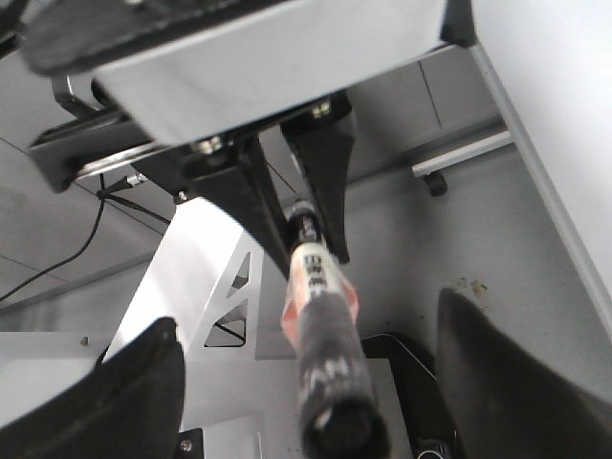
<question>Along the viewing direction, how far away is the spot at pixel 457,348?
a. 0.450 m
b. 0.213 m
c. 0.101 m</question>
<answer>c. 0.101 m</answer>
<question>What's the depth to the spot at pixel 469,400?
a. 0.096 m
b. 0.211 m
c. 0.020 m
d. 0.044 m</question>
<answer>a. 0.096 m</answer>
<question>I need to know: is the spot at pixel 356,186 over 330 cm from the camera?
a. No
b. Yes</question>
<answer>a. No</answer>
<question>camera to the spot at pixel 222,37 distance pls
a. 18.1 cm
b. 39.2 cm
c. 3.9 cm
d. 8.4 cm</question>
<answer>d. 8.4 cm</answer>
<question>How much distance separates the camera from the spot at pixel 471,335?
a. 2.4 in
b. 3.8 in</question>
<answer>b. 3.8 in</answer>
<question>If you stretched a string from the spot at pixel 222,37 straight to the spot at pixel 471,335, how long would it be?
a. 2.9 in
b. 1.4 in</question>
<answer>a. 2.9 in</answer>
